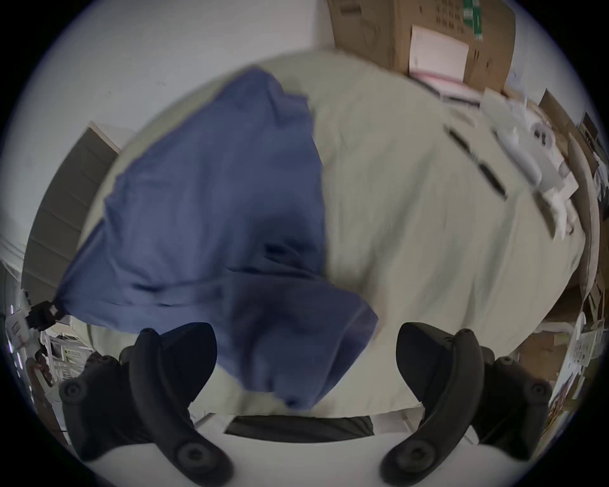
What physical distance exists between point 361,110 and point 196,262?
0.27 meters

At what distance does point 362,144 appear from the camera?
16.5 centimetres

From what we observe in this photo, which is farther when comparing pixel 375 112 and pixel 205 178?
pixel 205 178

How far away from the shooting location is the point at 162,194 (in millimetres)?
206

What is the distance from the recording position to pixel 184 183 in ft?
0.68

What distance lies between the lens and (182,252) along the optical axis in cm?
19.4

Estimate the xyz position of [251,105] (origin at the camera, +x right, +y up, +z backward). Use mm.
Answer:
(-72, 187, -190)

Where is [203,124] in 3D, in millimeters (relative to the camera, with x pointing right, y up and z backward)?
(-151, 179, -204)

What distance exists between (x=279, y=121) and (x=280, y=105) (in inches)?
1.16

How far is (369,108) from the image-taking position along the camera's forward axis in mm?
168

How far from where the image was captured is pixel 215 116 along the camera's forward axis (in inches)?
7.95

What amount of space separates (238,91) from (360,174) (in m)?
0.24

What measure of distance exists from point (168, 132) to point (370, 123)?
0.34 meters

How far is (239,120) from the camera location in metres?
0.19

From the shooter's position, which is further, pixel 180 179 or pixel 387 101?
pixel 180 179

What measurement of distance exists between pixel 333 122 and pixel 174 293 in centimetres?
28.4

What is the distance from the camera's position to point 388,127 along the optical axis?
0.16 m

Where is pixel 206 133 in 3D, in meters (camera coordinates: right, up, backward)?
(-0.140, 0.157, -0.202)

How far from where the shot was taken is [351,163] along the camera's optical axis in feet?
0.55

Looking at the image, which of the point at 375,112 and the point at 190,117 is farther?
the point at 190,117

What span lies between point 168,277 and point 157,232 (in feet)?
0.22
